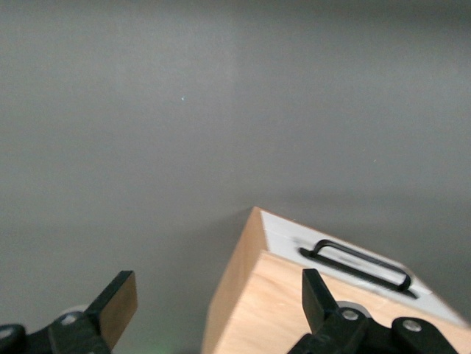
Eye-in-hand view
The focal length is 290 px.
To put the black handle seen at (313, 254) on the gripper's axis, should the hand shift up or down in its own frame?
The gripper should go down.
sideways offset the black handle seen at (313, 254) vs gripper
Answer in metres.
0.124 m to the right, more or less.
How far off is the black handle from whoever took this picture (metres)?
Looks like 0.431 m.
